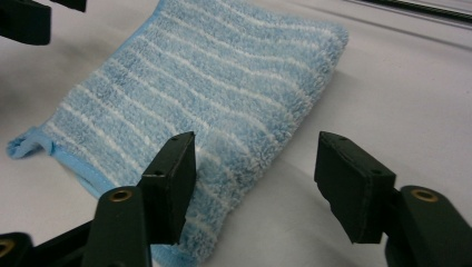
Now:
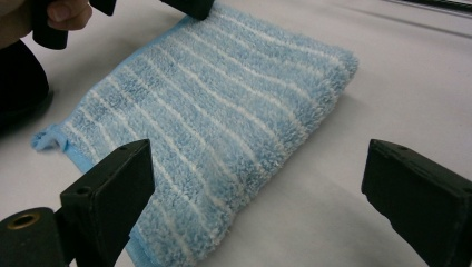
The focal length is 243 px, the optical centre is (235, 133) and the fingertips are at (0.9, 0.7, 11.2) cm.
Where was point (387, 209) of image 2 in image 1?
[329, 193]
